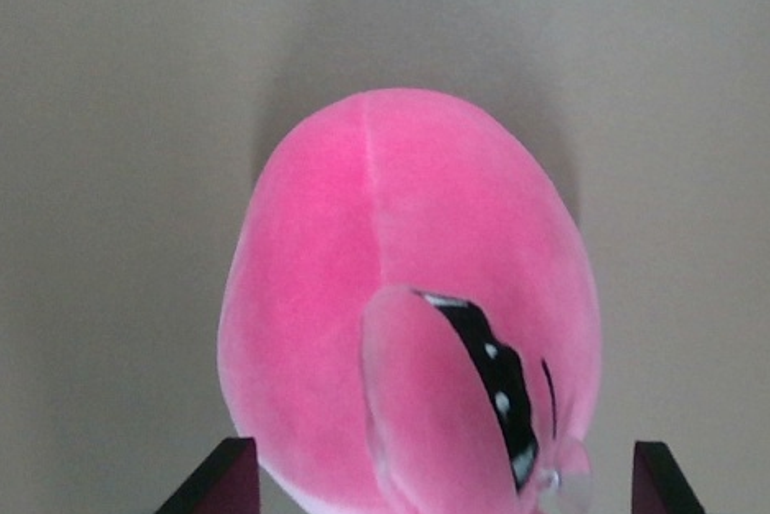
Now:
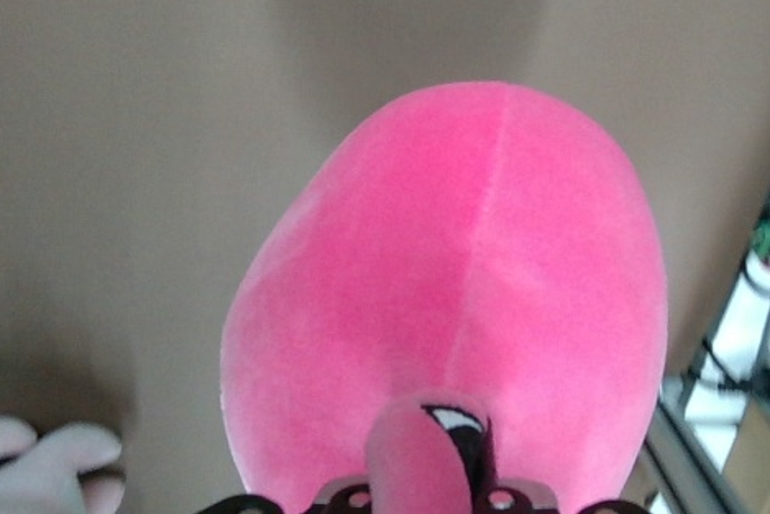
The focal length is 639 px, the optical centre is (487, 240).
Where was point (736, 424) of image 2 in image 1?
out of view
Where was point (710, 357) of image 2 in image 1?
out of view
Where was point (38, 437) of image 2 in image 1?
out of view
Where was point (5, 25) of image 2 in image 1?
out of view
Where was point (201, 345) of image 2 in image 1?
out of view
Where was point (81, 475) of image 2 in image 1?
out of view
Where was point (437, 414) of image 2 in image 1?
moved
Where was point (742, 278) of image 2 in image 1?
out of view
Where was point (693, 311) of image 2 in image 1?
out of view
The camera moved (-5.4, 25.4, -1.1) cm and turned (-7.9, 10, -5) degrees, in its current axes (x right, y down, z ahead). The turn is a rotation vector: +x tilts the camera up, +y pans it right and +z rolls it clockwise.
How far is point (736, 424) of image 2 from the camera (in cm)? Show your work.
In image 1: out of view, so can't triangulate
Depth by eye ≈ 62.6 cm
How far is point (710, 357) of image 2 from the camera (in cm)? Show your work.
In image 1: out of view, so can't triangulate
Depth by eye ≈ 58.2 cm
